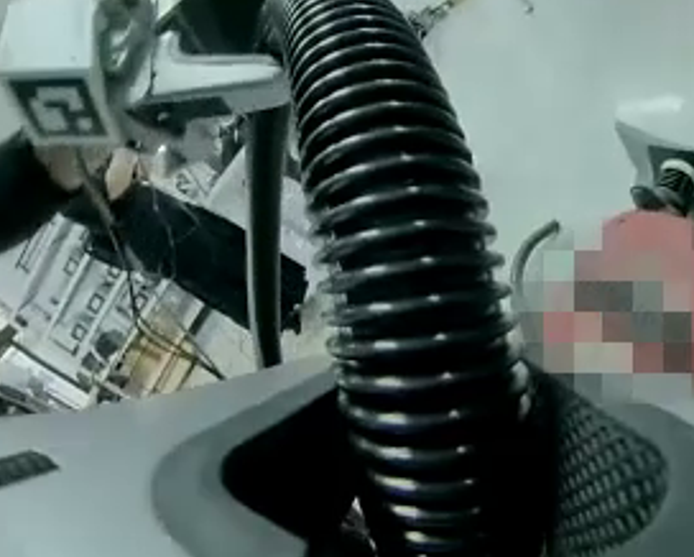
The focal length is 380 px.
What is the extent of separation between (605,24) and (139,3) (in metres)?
1.730

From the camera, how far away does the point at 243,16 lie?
0.244 meters

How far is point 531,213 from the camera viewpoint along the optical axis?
1.102 metres

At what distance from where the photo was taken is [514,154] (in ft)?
4.337

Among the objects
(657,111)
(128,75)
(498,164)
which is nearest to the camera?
(128,75)

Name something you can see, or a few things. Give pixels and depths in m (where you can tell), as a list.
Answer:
- hose (396, 284)
- vacuum (672, 295): 0.276 m

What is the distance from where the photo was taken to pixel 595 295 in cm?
34.4

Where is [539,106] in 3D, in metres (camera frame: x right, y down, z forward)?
(0.763, -0.671, 1.309)

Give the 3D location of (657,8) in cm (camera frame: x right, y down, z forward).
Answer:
(113.2, -95.4, 89.0)

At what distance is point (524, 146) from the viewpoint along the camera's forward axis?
1278mm

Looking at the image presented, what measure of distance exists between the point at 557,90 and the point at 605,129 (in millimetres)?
407

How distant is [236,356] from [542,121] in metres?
2.601

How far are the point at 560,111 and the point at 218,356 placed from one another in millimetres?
3143

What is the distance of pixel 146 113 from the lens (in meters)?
0.230

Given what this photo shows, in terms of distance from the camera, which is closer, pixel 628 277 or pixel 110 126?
pixel 110 126

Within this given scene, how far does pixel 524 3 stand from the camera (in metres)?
1.769

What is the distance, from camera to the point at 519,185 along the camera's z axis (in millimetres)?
1221

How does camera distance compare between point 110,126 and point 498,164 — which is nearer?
point 110,126
